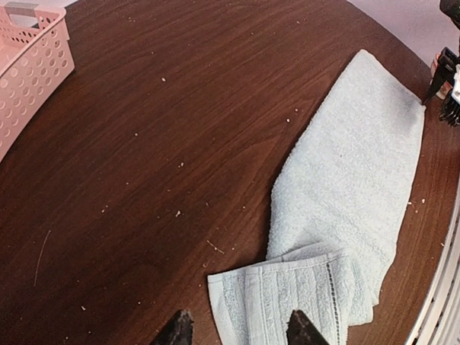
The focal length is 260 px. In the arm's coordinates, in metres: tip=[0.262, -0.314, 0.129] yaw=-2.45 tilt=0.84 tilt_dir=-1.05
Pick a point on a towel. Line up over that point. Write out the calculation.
Towel: at (342, 186)
Spot straight below the gripper: (212, 306)
Error right in the image: about 0.137 m
Error up in the image: about 0.118 m
Image right, in the arm's axes = (cos(yaw), sin(yaw)) = (cos(-2.45), sin(-2.45)) = (-0.770, -0.638)
Image up, in the arm's axes = (-sin(yaw), cos(yaw)) = (0.638, -0.770)
Move = error right * image right + error up * image up = 0.137 * (-0.770, -0.638) + 0.118 * (0.638, -0.770) = (-0.030, -0.178) m
New position = tip + move = (0.262, -0.314) + (-0.030, -0.178) = (0.232, -0.492) m
Length of the move = sqrt((-0.030)^2 + (-0.178)^2) = 0.181 m
Lined up already (within 0.02 m)? 0.181 >= 0.02, so no
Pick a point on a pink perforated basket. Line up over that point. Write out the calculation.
Pink perforated basket: at (29, 60)
Spot straight below the gripper: (212, 306)
Error right in the image: about -0.203 m
Error up in the image: about 0.198 m
Image right, in the arm's axes = (cos(yaw), sin(yaw)) = (cos(-2.45), sin(-2.45)) = (-0.770, -0.638)
Image up, in the arm's axes = (-sin(yaw), cos(yaw)) = (0.638, -0.770)
Move = error right * image right + error up * image up = -0.203 * (-0.770, -0.638) + 0.198 * (0.638, -0.770) = (0.283, -0.023) m
New position = tip + move = (0.262, -0.314) + (0.283, -0.023) = (0.545, -0.337) m
Length of the move = sqrt(0.283^2 + (-0.023)^2) = 0.284 m
Lined up already (within 0.02 m)? 0.284 >= 0.02, so no
